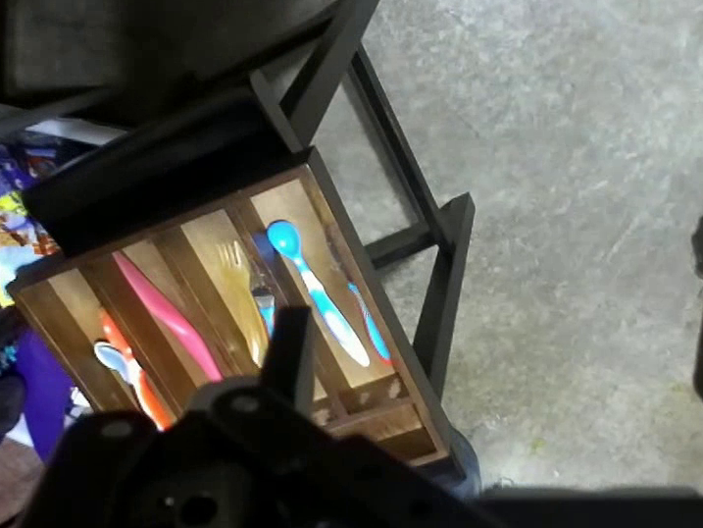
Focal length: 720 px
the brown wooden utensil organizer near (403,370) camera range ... 0.649m
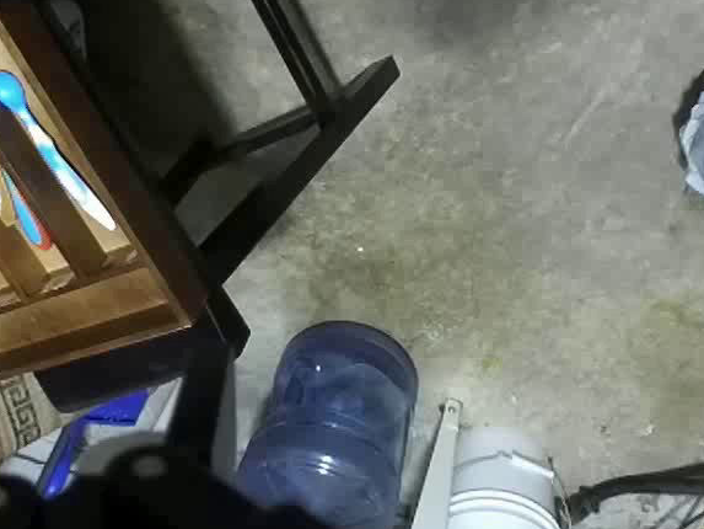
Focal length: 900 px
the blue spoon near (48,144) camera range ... 0.761m
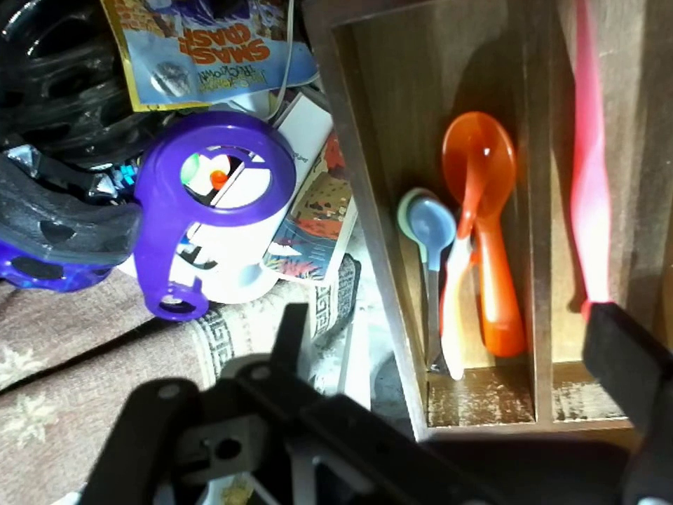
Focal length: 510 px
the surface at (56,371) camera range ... 0.821m
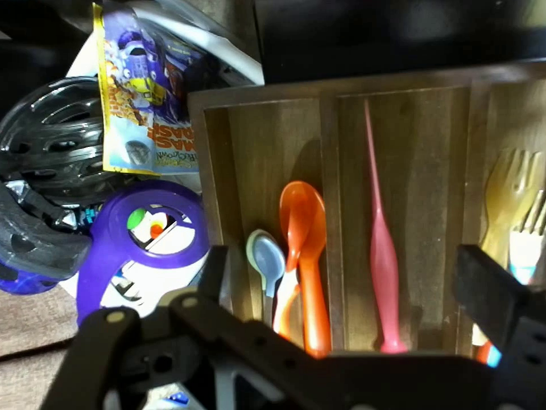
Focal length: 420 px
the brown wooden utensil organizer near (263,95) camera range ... 0.218m
